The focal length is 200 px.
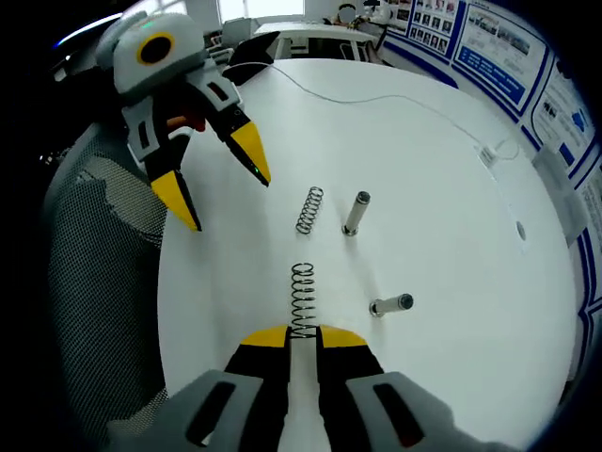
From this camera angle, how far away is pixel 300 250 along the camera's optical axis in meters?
0.19

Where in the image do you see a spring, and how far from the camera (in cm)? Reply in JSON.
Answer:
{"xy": [303, 291], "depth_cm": 17.2}

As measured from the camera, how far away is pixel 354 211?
16.6cm

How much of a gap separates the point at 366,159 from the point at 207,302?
0.26 m

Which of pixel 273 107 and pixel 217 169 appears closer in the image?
pixel 217 169

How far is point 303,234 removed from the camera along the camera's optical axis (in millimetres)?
201

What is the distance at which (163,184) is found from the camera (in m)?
0.11

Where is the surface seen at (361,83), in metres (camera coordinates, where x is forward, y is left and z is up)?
(0.379, -0.142, 0.373)

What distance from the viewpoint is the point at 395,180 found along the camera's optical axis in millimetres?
236

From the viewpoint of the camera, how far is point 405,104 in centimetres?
34.2

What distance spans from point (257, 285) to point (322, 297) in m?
0.06

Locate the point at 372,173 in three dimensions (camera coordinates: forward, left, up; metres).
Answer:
(0.239, -0.088, 0.077)

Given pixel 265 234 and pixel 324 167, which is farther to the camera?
pixel 324 167

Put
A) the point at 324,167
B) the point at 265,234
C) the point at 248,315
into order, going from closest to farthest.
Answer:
the point at 248,315 < the point at 265,234 < the point at 324,167

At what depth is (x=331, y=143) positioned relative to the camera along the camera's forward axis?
262mm

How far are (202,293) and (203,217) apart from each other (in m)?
0.09

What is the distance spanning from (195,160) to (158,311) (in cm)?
21.3

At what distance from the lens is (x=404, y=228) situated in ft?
0.68
